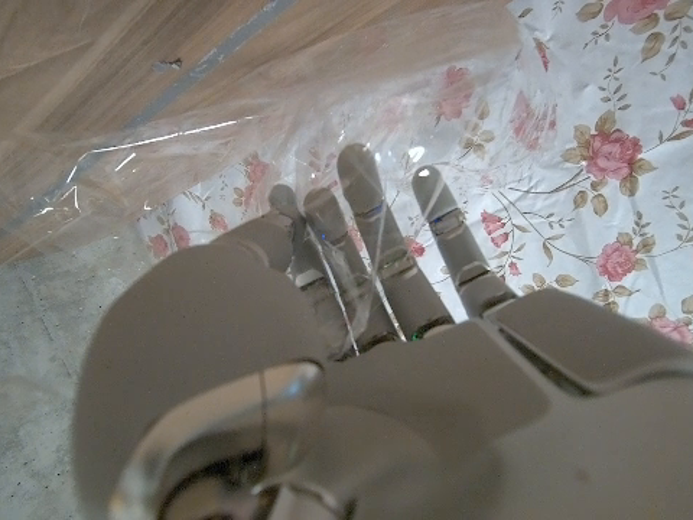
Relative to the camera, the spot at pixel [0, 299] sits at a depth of 23.2 in.
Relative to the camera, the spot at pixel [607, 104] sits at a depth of 16.2 in.
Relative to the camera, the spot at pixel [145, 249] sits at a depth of 30.7 in.
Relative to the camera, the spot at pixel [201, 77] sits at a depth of 11.0 in.
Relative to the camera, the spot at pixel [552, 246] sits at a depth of 18.7 in.
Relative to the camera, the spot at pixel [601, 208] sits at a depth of 17.3 in.
